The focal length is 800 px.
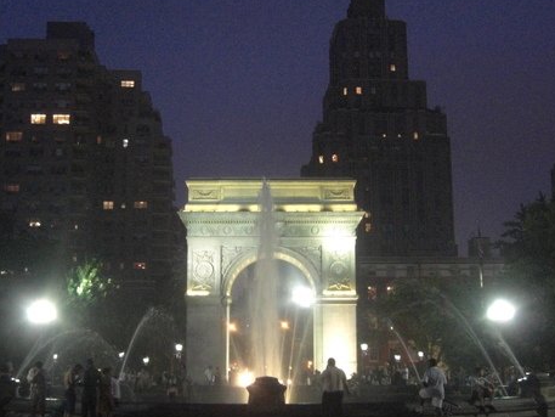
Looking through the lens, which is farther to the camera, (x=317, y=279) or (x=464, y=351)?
(x=464, y=351)

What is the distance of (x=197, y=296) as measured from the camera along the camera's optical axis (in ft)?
133

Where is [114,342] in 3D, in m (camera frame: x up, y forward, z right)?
(-10.45, 61.97, -12.74)

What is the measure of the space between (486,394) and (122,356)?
146ft

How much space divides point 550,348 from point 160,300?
1789 inches

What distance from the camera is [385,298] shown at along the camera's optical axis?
67.0 meters

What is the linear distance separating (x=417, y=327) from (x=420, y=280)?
14.8 metres

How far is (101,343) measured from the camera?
55.6m

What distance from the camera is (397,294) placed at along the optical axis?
64044 mm

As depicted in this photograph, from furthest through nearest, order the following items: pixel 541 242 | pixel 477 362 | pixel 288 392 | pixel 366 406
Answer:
1. pixel 477 362
2. pixel 541 242
3. pixel 288 392
4. pixel 366 406

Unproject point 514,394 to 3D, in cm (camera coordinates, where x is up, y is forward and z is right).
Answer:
(-583, 2500, 743)

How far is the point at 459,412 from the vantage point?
1952cm

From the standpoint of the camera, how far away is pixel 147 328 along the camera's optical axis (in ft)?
232

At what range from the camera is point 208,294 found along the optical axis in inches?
1594

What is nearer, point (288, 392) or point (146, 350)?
point (288, 392)

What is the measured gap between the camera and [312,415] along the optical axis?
18.0 m

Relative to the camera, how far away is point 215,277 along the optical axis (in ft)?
133

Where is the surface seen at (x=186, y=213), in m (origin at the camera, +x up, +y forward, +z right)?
(-0.25, 40.59, -4.65)

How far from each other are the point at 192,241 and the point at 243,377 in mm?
7425

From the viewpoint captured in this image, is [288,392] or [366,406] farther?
[288,392]

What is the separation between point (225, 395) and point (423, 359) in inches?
1476

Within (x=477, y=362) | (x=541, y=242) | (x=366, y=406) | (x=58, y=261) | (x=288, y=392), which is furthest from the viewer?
(x=58, y=261)

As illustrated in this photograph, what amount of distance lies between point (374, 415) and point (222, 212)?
23.2 metres
